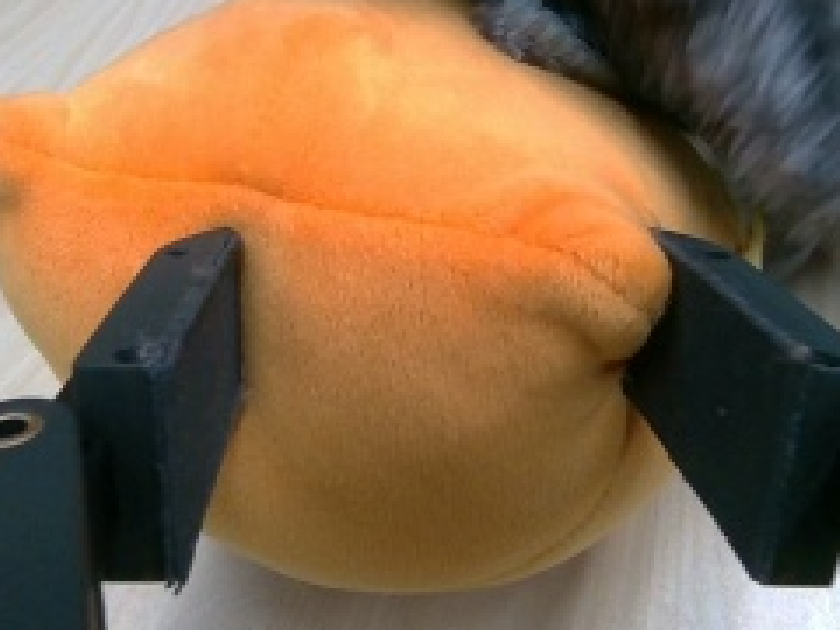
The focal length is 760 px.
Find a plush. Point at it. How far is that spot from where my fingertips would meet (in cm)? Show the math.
Where the fingertips would meet: at (435, 285), depth ≈ 11.4 cm
Plush: at (400, 271), depth ≈ 8.6 cm
Forward = object depth - fingertip depth = 8.6 - 11.4 = -2.8 cm
Right of the fingertips ≈ -0.6 cm
Down from the fingertips ≈ -0.3 cm
Straight-line distance = √(forward² + right² + down²) = √((-2.8)² + (-0.6)² + (-0.3)²) = 2.9 cm
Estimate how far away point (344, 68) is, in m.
0.094
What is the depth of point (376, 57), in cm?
9.5
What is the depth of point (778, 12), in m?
0.113
